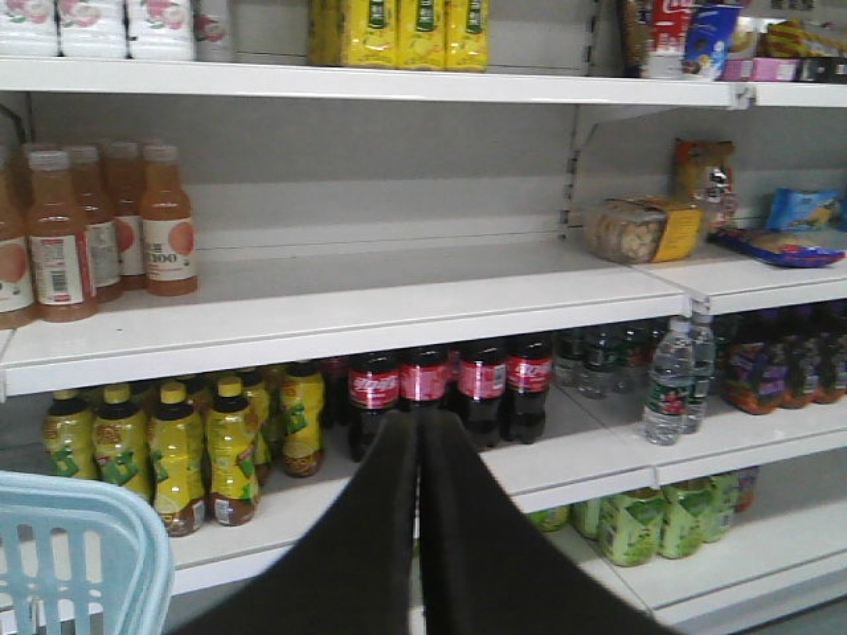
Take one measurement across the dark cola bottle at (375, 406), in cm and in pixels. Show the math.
True span ≈ 6.9 cm
Opposite edges: (350, 406), (395, 406)
Span in the image = 395 − 350 = 45 px
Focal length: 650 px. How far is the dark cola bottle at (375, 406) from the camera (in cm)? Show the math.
Distance = focal length × true span / span in the image = 650 × 6.9 / 45 = 99.7 cm
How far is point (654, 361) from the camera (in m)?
1.109
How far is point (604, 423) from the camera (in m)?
1.198
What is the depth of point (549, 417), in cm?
120.7
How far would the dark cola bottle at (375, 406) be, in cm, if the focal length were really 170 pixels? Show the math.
Distance = focal length × true span / span in the image = 170 × 6.9 / 45 = 26.1 cm
